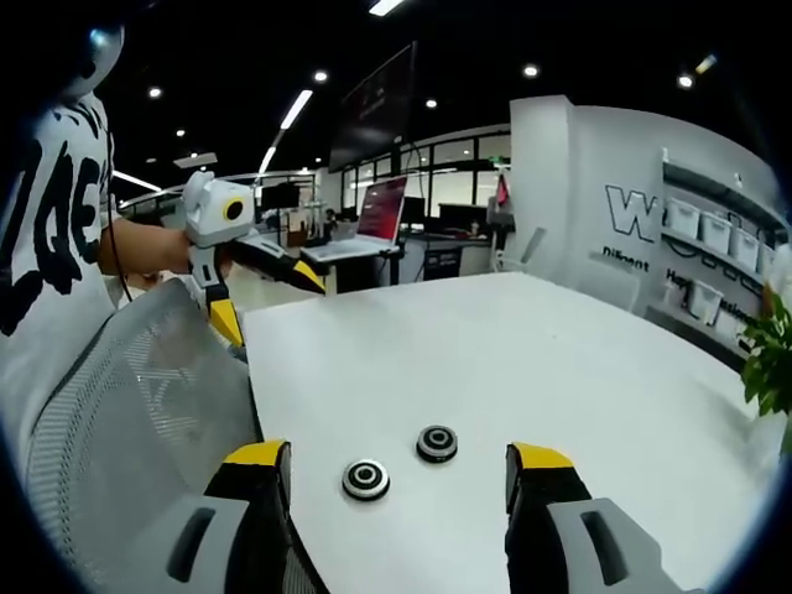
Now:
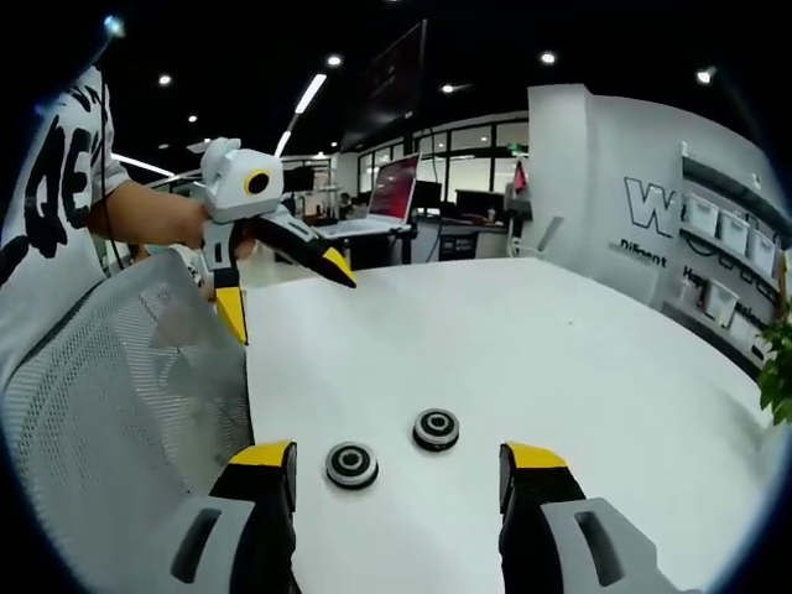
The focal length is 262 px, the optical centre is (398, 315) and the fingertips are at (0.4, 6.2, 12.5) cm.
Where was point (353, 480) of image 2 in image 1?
[367, 493]
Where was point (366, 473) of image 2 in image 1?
[380, 486]
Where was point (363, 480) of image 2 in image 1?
[376, 492]
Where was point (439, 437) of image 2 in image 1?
[440, 450]
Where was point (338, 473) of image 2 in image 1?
[354, 486]
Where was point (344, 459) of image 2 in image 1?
[359, 474]
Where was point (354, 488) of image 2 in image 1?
[369, 499]
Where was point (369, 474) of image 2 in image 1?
[382, 487]
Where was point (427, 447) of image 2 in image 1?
[429, 459]
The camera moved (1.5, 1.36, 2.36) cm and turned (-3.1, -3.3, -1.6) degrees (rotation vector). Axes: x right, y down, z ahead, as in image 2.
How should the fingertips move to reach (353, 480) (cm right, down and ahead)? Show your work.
Match in image 1: (367, 493)
Lens distortion: large, but it mostly cancels out here
With the camera's turn undone = (367, 493) rotated by (3.1, 3.3, 1.6) degrees = (378, 471)
Shift in x = 378 − 353 = 25 px
Pixels from centre = 378 − 398 = -20 px
Depth = (focal length × move right − pixels from centre × move ahead) / shift = (262 × 1.5 − (-20) × 2.36) / 25 = (393 − (-47.2)) / 25 = 440.2 / 25 = 17.6 cm
Right of the camera ≈ -3.6 cm
Down from the camera ≈ 13.2 cm
From the fingertips = (right, down, depth) − fingertips = (-3.6, 13.2, 17.6) − (0.4, 6.2, 12.5) = (-4.0, 7.0, 5.1) cm
Would closing now pinch that exact spot? no
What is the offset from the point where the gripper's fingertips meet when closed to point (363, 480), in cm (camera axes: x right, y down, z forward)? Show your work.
Match in image 1: (376, 492)
Lens distortion: large, but it mostly cancels out here
With the camera's turn undone = (376, 492) rotated by (3.1, 3.3, 1.6) degrees = (387, 471)
Shift in x = 387 − 363 = 24 px
Pixels from centre = 387 − 398 = -11 px
Depth = (focal length × move right − pixels from centre × move ahead) / shift = (262 × 1.5 − (-11) × 2.36) / 24 = (393 − (-25.96)) / 24 = 418.96 / 24 = 17.5 cm
Right of the camera ≈ -2.8 cm
Down from the camera ≈ 12.9 cm
From the fingertips = (right, down, depth) − fingertips = (-2.8, 12.9, 17.5) − (0.4, 6.2, 12.5) = (-3.2, 6.7, 5.0) cm
Would closing now pinch that exact spot? no
